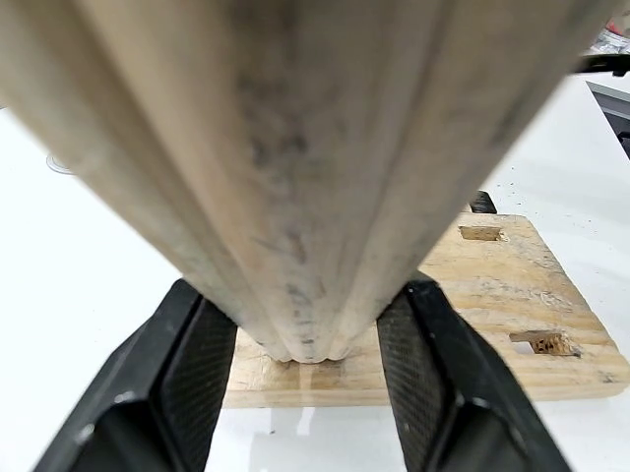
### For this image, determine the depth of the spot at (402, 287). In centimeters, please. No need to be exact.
7 cm.

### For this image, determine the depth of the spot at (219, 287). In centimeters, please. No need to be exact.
6 cm.

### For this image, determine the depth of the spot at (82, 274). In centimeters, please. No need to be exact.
19 cm.

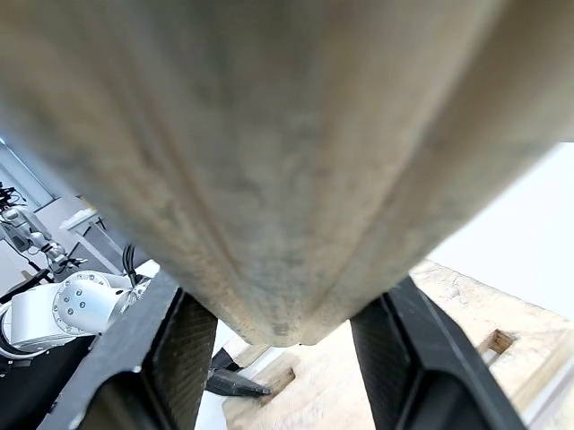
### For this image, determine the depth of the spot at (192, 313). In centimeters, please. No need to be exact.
7 cm.

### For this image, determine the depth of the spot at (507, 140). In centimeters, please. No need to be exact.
3 cm.

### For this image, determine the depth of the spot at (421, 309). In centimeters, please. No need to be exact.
6 cm.

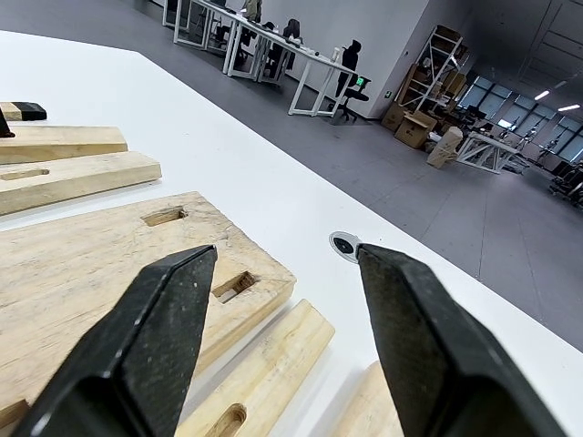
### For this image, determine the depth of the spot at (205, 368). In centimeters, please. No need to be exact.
17 cm.

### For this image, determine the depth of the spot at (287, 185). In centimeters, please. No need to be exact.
41 cm.

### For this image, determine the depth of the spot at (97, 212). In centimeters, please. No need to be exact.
21 cm.

